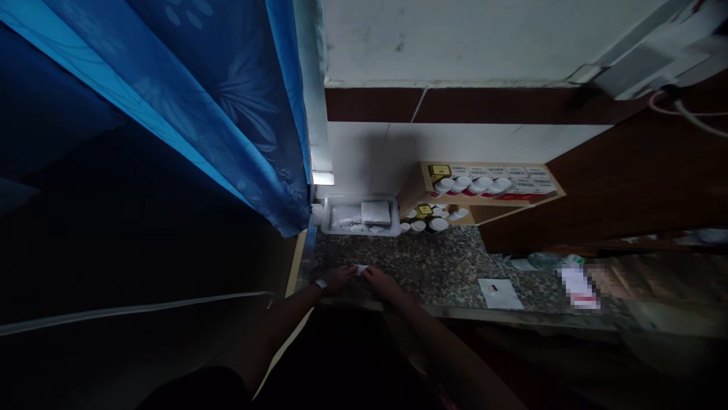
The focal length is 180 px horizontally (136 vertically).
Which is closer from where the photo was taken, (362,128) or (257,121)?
(257,121)

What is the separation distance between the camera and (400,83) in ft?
0.986

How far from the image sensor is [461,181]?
470mm

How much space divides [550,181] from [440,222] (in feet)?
0.907

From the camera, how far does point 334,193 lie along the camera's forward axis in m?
0.678

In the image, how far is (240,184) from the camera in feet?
1.321

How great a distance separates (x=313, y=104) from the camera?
1.299ft

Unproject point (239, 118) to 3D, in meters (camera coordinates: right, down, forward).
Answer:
(-0.160, -0.147, 0.211)

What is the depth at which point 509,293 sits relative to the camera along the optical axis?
24.88 inches

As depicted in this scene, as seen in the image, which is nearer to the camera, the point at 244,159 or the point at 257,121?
the point at 257,121

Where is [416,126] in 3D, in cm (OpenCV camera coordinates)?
(10.2, -20.9, 38.6)

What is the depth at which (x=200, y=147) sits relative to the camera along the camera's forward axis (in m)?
0.285

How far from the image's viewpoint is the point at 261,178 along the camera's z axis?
447 millimetres

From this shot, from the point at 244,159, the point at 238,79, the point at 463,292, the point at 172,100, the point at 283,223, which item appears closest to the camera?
the point at 238,79

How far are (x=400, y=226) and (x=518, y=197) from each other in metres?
0.309

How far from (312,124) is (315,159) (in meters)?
0.167

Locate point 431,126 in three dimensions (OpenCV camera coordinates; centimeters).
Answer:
(13.0, -20.8, 38.8)

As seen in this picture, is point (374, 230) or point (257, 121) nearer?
point (257, 121)

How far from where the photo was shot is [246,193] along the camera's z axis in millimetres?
448

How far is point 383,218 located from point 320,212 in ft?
0.763

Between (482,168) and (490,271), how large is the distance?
0.454 meters

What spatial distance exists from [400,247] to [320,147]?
51.0 centimetres

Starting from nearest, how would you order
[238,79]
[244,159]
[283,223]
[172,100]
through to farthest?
[238,79] → [172,100] → [244,159] → [283,223]
